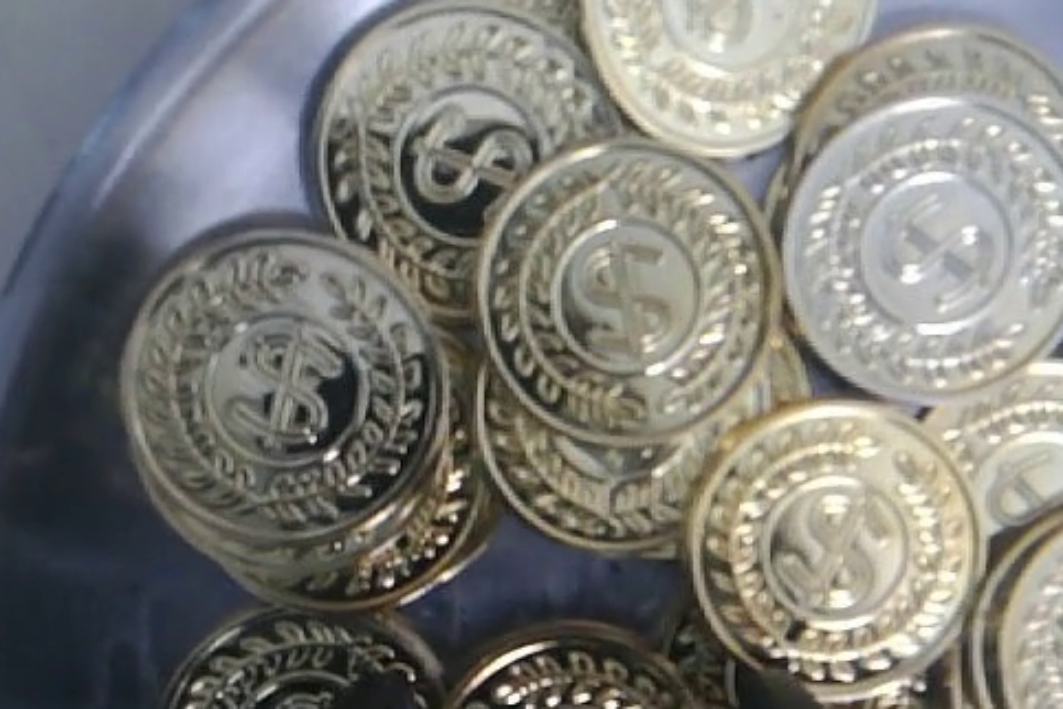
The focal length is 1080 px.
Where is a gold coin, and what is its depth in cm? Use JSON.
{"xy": [835, 553], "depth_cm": 12.4}
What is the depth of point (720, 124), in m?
0.120
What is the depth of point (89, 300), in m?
0.117
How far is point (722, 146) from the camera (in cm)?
12.1
